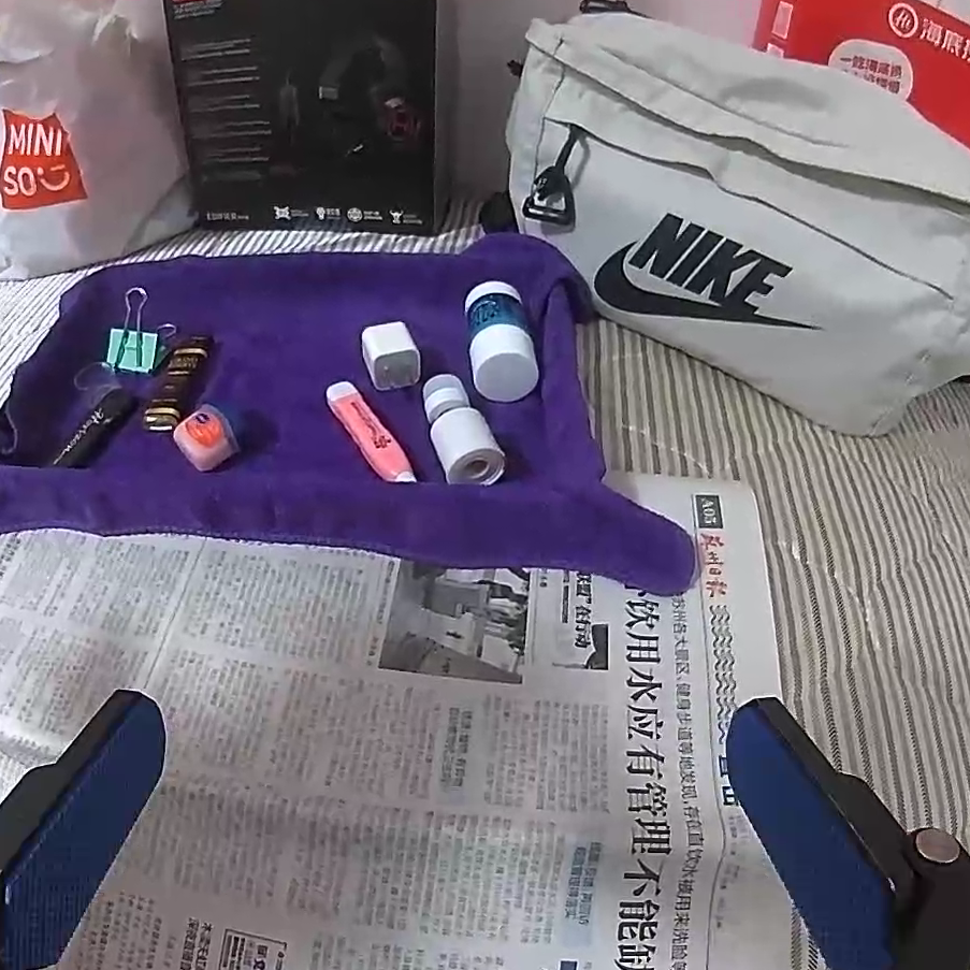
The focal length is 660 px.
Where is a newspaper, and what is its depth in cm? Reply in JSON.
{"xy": [326, 797], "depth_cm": 23.1}
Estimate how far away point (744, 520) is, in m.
0.309
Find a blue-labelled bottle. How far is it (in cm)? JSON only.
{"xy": [497, 343], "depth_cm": 34.8}
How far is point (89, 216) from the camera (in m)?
0.443
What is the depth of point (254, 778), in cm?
23.5
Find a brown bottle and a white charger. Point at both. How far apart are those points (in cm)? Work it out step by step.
Brown bottle: at (177, 384), depth: about 36.6 cm
White charger: at (390, 355), depth: about 35.8 cm
Gap across the image: about 12.9 cm
Depth gap = 36.6 - 35.8 = 0.8 cm
Straight-line distance = sqrt(gap across the image^2 + depth gap^2) = sqrt(12.9^2 + 0.8^2) = 12.9 cm
